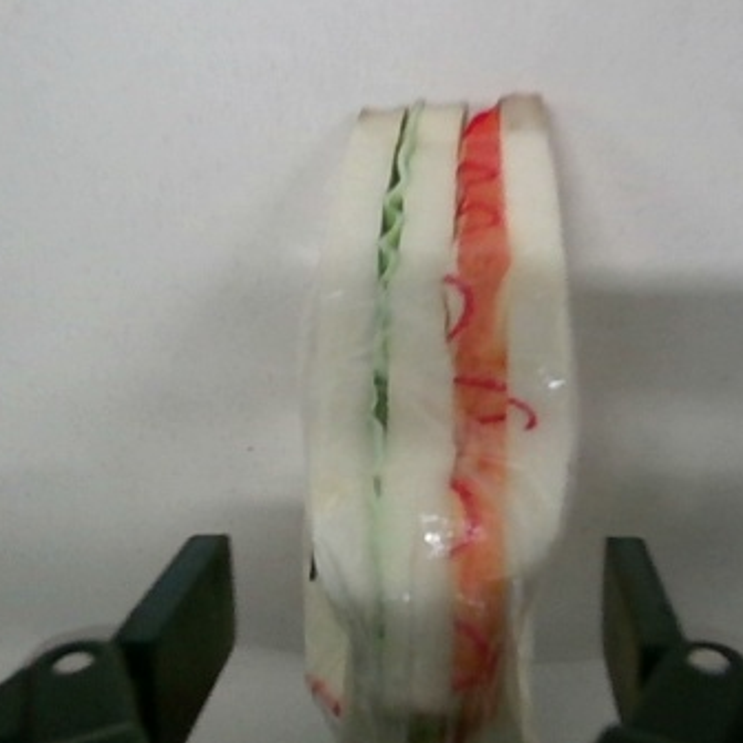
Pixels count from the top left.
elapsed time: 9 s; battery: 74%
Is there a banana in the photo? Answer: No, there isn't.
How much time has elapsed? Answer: The elapsed time is 9 seconds.
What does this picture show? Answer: A sandwich-like item in clear plastic, with white, green and orange-red layers, stands against a pale background between two dark gripper fingers.
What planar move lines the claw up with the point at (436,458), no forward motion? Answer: Right by 0.003 meters, then up by 0.025 meters.
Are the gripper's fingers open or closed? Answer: Open
